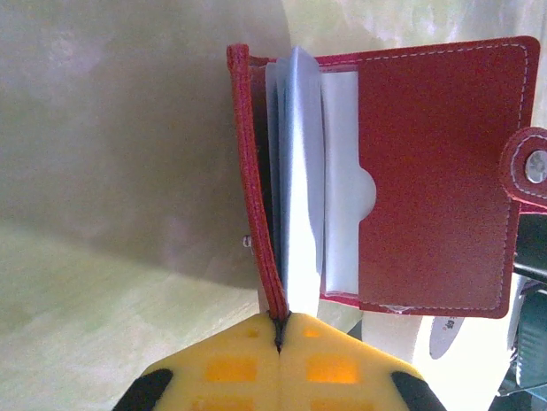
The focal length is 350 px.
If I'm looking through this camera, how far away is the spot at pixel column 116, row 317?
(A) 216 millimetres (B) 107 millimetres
B
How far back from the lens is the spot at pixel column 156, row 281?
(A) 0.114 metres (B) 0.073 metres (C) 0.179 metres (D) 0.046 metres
A
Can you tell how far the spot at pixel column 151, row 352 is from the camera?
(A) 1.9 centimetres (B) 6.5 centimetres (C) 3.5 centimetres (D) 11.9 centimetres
D
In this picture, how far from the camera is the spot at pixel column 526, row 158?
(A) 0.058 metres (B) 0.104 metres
B
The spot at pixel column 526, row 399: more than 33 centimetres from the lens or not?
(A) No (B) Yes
B
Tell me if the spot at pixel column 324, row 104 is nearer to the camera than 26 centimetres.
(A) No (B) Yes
B
